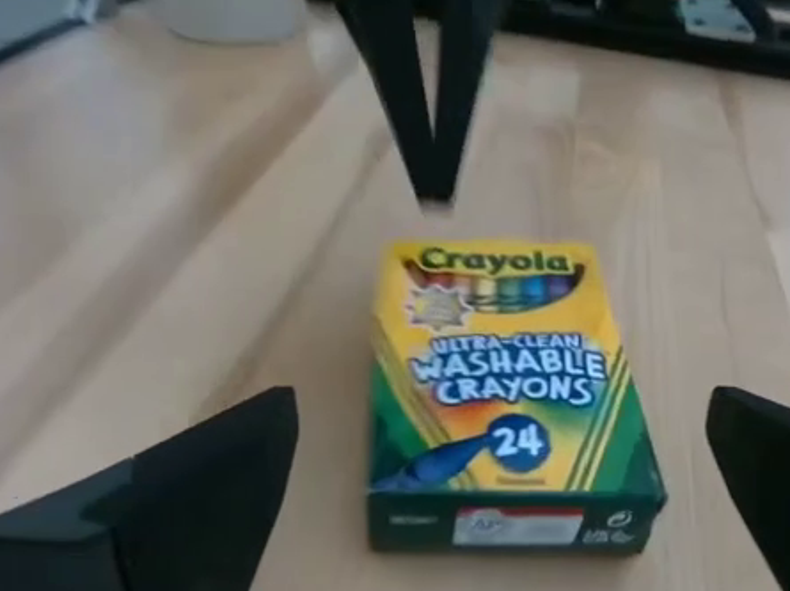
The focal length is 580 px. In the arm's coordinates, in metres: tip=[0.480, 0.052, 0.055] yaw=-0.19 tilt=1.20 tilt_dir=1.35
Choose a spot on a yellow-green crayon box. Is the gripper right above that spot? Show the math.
Yellow-green crayon box: at (512, 465)
Going straight down, the gripper lands at: (481, 497)
Gap right in the image ≈ 0.007 m
Gap up in the image ≈ 0.007 m
Image right, in the arm's axes = (cos(yaw), sin(yaw)) = (cos(-0.19), sin(-0.19)) = (0.982, -0.189)
Image up, in the arm's axes = (-sin(yaw), cos(yaw)) = (0.189, 0.982)
Move = gap right * image right + gap up * image up = 0.007 * (0.982, -0.189) + 0.007 * (0.189, 0.982) = (0.008, 0.006) m
Target = tip + move = (0.480, 0.052) + (0.008, 0.006) = (0.488, 0.058) m
Length of the move = sqrt(0.008^2 + 0.006^2) = 0.010 m
Lined up (within 0.02 m)? 0.010 < 0.02, so yes
